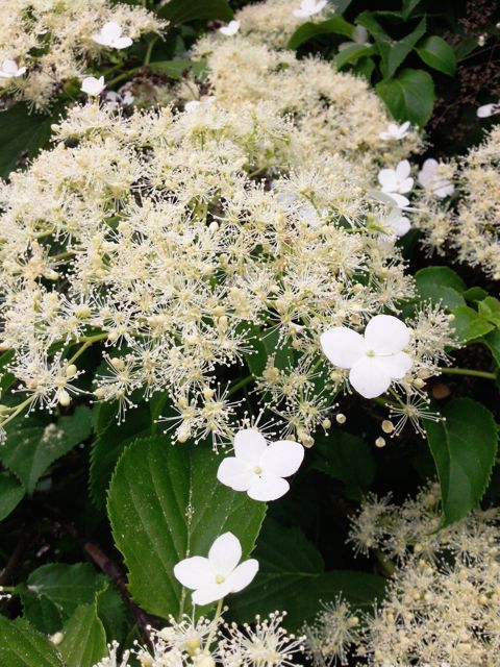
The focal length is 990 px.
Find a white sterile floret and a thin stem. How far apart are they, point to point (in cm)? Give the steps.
White sterile floret: at (370, 353), depth ~ 33.3 cm
Thin stem: at (469, 372), depth ~ 41.1 cm
Gap across the image ~ 5.1 cm
Depth gap = 41.1 - 33.3 = 7.8 cm
Straight-line distance = sqrt(gap across the image**2 + depth gap**2) = sqrt(5.1**2 + 7.8**2) = 9.3 cm
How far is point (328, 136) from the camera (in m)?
0.50
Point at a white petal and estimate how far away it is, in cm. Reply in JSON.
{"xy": [385, 335], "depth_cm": 33.2}
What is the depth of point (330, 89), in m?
0.52
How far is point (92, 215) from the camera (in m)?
0.39
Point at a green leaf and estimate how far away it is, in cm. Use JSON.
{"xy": [173, 516], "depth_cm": 36.3}
